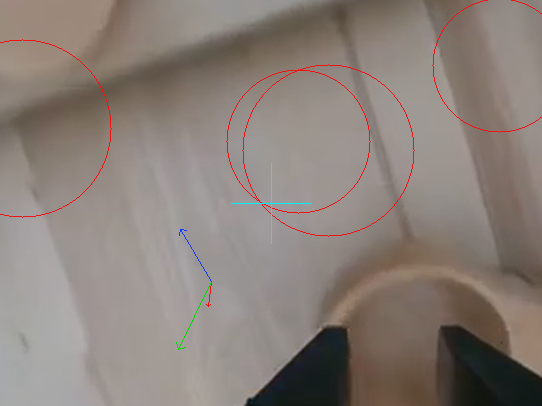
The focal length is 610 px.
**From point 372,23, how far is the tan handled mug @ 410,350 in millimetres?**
173 millimetres.

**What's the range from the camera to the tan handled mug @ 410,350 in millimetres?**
314 millimetres.

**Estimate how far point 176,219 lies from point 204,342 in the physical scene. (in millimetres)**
69 millimetres.

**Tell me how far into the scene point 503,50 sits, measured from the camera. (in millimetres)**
311 millimetres.

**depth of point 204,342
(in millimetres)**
340 millimetres.

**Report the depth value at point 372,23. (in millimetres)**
323 millimetres.

